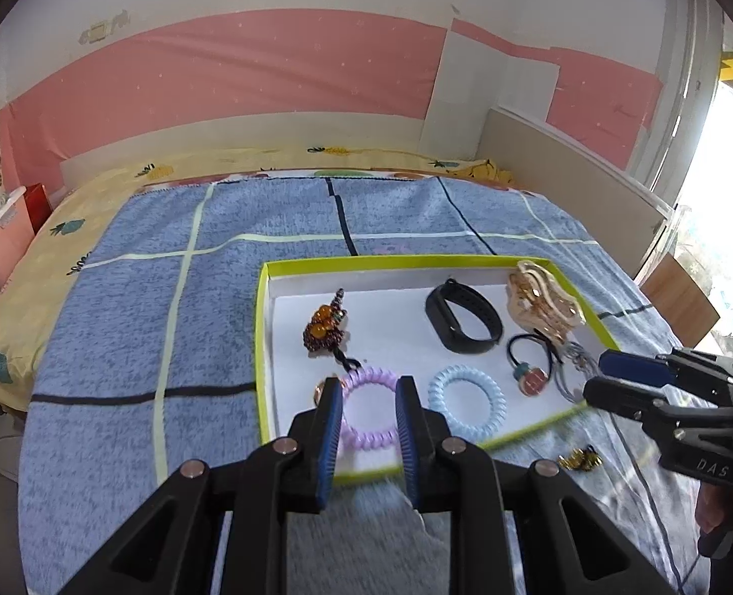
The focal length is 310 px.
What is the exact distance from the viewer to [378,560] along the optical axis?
11.0 centimetres

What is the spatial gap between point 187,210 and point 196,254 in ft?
0.303

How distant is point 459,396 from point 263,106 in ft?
4.110

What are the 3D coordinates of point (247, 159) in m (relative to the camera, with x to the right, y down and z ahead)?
(-0.471, -0.548, 1.071)

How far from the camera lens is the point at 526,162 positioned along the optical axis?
1039 mm

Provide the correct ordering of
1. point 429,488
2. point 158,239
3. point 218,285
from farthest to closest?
point 158,239 > point 218,285 > point 429,488

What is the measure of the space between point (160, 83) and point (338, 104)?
2.475 feet

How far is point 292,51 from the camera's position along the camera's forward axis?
87.3cm

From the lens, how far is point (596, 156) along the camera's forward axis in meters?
0.738

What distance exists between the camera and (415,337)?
0.722 ft

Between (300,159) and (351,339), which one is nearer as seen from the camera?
(351,339)

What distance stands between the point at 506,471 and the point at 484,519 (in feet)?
0.077

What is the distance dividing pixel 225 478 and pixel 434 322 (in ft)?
0.610

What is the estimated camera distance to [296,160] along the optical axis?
3.659 ft

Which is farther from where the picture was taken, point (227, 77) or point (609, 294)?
point (227, 77)

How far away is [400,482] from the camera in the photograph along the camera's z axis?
0.466ft

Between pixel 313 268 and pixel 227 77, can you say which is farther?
pixel 227 77

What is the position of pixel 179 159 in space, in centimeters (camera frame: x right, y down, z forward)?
(-77.6, -58.0, 102.3)

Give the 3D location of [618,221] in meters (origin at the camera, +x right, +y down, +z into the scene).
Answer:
(0.763, -0.236, 0.683)

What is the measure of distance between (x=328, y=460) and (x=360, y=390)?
0.346 feet

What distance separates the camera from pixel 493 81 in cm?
107.9

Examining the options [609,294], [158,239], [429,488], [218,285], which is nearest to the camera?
[429,488]

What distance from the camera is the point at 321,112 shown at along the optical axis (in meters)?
1.088
